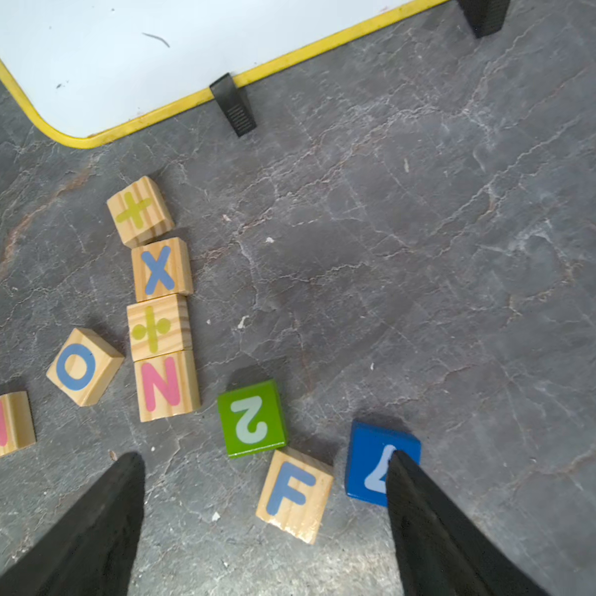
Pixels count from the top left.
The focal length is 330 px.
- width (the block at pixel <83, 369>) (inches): 1.3
